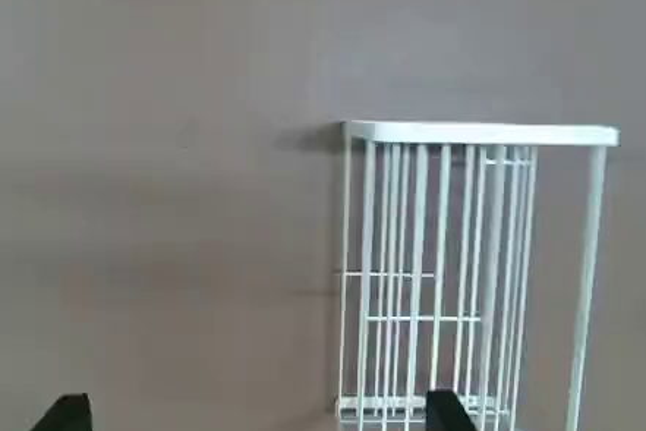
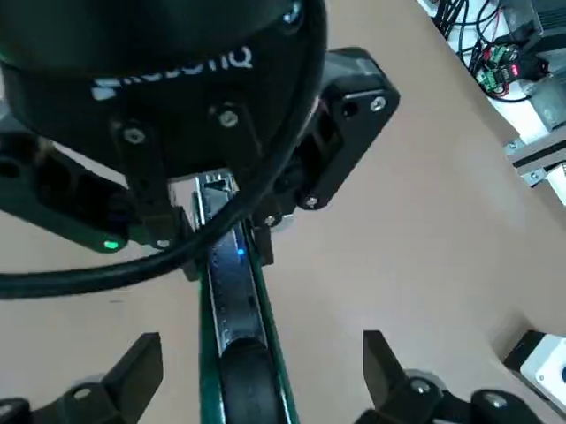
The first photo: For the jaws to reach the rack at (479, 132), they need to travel fourteen centimetres right, seven centimetres up and twenty-five centimetres forward.
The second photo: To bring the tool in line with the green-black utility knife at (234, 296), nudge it left.
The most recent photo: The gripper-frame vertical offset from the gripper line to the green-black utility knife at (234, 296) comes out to two centimetres up.
